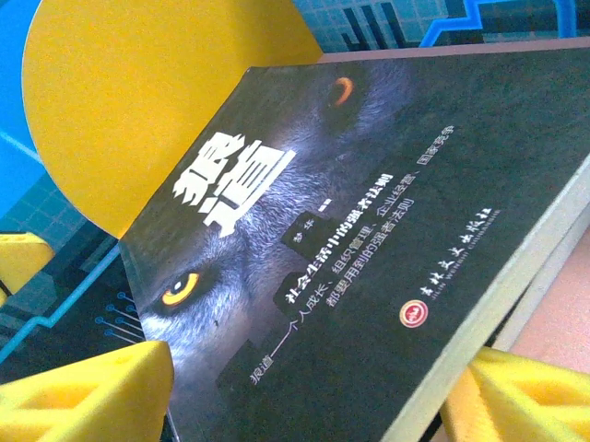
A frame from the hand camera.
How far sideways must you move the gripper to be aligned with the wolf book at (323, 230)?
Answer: 0.007m right
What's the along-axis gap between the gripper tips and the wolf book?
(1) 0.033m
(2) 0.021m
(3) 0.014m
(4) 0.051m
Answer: (1)
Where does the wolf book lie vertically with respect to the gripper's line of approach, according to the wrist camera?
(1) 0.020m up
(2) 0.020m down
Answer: (1)
